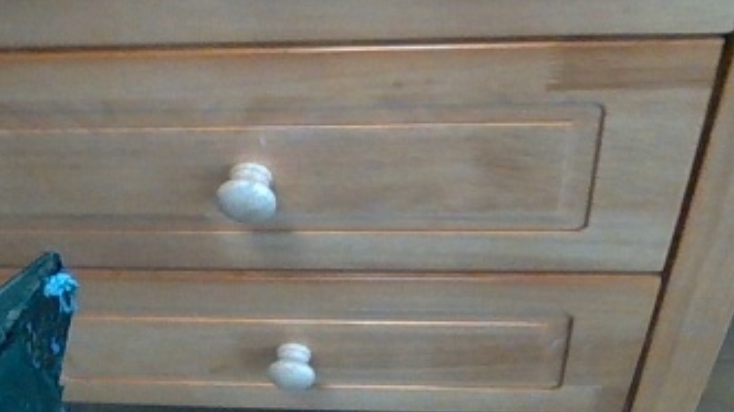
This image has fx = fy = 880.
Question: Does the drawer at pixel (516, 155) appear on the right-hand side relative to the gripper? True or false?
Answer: True

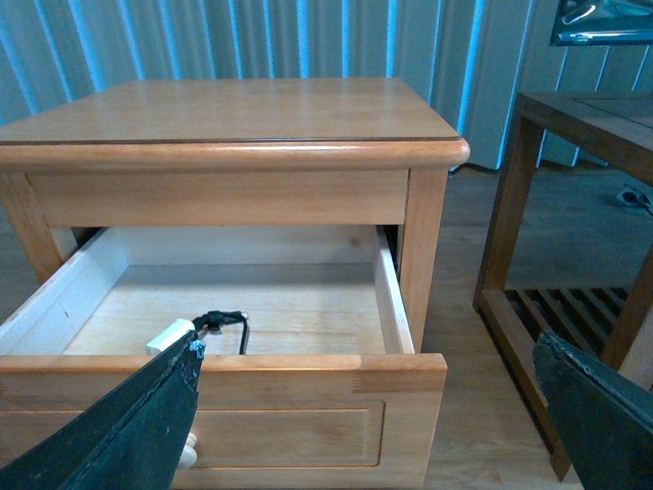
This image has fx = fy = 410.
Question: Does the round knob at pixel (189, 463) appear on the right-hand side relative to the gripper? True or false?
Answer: False

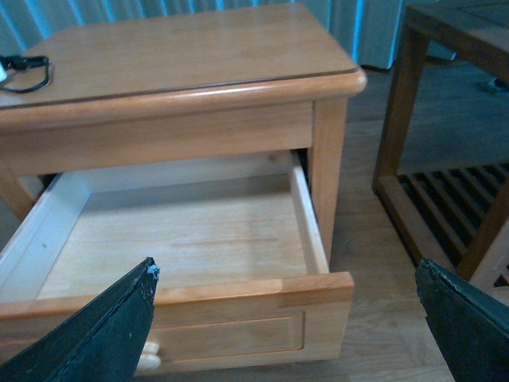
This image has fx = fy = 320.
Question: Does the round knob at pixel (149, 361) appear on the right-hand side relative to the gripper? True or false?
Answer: False

